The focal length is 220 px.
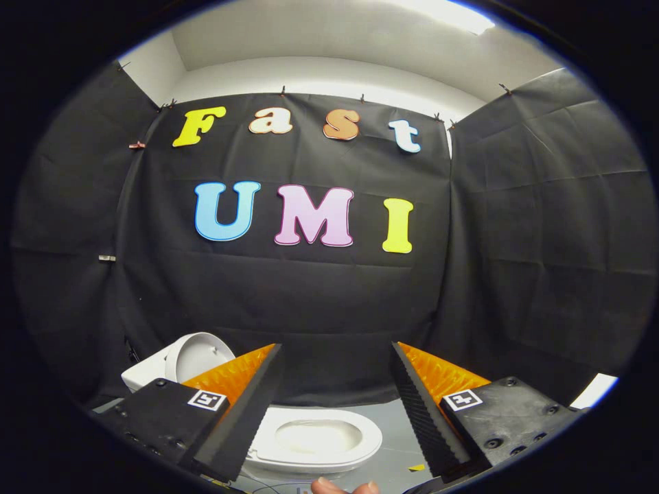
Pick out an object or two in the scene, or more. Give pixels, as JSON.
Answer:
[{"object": "toilet", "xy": [314, 443]}, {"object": "grey floor", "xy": [392, 452]}, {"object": "person", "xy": [325, 487]}]

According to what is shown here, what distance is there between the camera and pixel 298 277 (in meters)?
0.90

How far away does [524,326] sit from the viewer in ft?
1.77

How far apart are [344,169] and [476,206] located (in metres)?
0.66

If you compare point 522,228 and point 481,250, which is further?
point 481,250

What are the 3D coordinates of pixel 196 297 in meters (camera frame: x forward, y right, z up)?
(0.834, -0.581, -0.243)

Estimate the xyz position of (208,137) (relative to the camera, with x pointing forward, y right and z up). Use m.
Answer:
(0.934, -0.650, 0.674)

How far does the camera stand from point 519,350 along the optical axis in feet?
1.70

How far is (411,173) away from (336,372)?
117.1 cm

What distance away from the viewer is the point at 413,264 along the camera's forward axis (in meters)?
0.97

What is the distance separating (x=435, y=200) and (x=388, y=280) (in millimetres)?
523

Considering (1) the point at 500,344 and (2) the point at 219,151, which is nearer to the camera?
(1) the point at 500,344

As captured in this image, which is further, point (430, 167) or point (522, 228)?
point (430, 167)

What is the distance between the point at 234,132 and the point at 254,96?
14.77 inches

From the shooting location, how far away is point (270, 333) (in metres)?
0.86

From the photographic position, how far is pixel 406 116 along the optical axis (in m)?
1.09

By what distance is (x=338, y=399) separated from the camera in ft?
2.91

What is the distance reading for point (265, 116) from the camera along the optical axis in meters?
0.99
